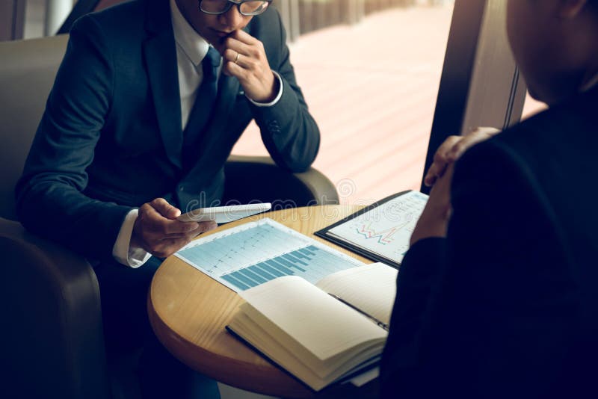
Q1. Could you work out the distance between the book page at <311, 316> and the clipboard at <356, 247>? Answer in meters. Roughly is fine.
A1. 0.29 meters

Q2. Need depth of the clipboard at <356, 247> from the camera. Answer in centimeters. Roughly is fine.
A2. 141 centimeters

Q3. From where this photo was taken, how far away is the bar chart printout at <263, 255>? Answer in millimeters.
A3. 1390 millimeters

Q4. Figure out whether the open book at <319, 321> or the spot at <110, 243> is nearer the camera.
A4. the open book at <319, 321>

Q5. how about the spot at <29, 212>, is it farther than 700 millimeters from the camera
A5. yes

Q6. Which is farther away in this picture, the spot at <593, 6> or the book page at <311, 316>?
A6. the book page at <311, 316>

